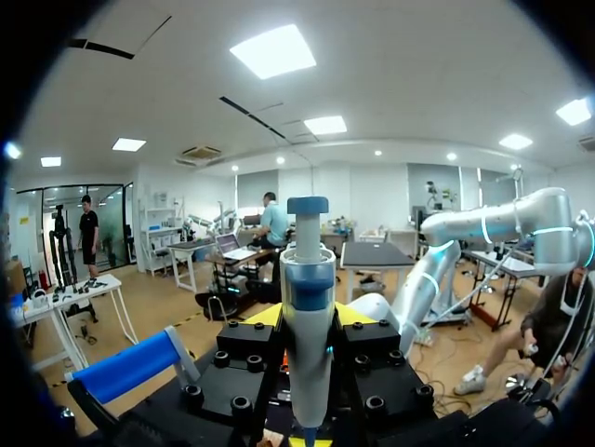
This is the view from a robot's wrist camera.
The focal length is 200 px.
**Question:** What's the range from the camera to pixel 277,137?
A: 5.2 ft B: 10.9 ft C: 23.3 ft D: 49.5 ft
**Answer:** B

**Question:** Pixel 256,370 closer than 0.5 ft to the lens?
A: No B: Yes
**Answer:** B

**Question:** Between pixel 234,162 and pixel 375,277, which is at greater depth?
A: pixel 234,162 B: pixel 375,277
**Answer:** A

